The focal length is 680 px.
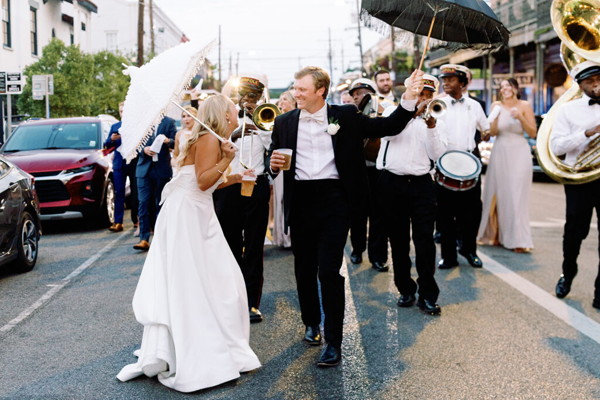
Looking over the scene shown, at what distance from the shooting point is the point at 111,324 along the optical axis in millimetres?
5949

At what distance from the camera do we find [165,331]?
14.5ft

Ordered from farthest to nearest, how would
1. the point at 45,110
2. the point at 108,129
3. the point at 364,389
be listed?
1. the point at 45,110
2. the point at 108,129
3. the point at 364,389

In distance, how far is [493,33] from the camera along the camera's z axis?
5230mm

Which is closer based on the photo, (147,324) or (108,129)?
(147,324)

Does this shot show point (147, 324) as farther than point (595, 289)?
No

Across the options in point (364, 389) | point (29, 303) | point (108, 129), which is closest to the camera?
point (364, 389)

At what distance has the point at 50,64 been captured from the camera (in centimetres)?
2314

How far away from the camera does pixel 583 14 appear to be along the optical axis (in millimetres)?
6902

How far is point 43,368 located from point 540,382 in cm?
344

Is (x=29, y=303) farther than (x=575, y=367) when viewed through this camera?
Yes

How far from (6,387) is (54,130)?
8.99m

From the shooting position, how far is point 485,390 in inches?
173

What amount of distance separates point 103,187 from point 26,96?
37.4ft

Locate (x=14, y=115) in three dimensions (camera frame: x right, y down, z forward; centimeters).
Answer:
(-790, -235, 1880)

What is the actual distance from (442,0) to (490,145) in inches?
654

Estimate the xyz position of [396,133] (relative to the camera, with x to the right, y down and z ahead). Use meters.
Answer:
(0.71, -0.49, 5.02)

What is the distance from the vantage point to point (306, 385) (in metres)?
4.48

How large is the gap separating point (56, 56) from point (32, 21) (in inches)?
112

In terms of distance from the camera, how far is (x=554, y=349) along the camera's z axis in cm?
529

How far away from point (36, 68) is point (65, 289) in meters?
17.0

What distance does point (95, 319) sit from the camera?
6.12 m

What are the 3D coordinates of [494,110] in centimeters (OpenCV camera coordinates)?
(275, -126, 962)
